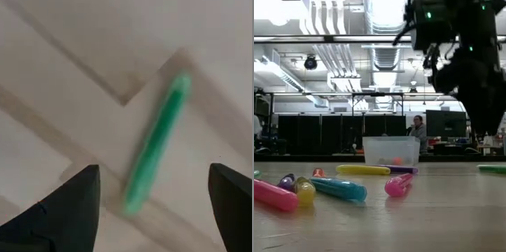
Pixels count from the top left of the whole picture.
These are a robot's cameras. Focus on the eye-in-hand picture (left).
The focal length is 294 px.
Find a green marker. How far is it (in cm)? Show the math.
Position in the image: (155, 145)
Edge pixels: (128, 214), (184, 73)
Apparent size = sqrt((184 - 128)**2 + (214 - 73)**2) = 152 px
Actual size ~ 9.2 cm
Distance = focal length * actual size / apparent size = 294 * 9.2 / 152 = 17.8 cm
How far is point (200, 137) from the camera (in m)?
0.171
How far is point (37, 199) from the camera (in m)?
0.173
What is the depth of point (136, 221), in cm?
18.6
